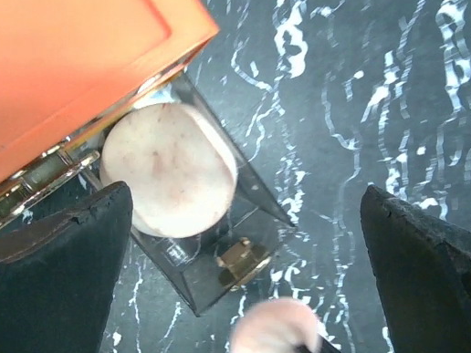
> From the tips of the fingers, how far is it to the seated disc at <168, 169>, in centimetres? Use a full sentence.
From the end effector fingertips to the seated disc at <168, 169> it is 11.1cm.
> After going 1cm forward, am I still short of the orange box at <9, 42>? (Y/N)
Y
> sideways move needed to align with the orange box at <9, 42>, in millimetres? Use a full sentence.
The horizontal offset in the image from the tool tip to the orange box at <9, 42> is 74mm left.
